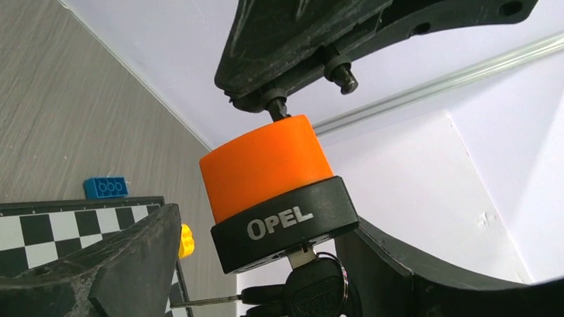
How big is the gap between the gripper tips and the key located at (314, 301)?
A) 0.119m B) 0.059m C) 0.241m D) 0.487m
B

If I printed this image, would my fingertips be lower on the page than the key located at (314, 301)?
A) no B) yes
A

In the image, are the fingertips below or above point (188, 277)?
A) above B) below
A

